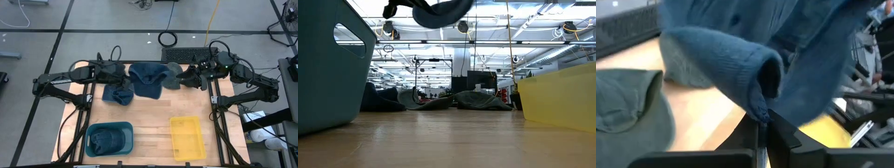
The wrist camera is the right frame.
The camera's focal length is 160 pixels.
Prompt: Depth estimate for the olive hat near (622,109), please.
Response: ~0.33 metres.

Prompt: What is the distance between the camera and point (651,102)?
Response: ~0.35 metres.

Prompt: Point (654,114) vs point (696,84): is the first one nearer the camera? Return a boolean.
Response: True

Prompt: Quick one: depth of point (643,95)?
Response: ~0.34 metres.

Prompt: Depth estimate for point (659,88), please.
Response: ~0.36 metres.

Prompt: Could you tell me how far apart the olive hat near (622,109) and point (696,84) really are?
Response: ~0.18 metres.

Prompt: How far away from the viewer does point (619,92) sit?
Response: ~0.34 metres.

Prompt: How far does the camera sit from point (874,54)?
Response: ~1.26 metres.

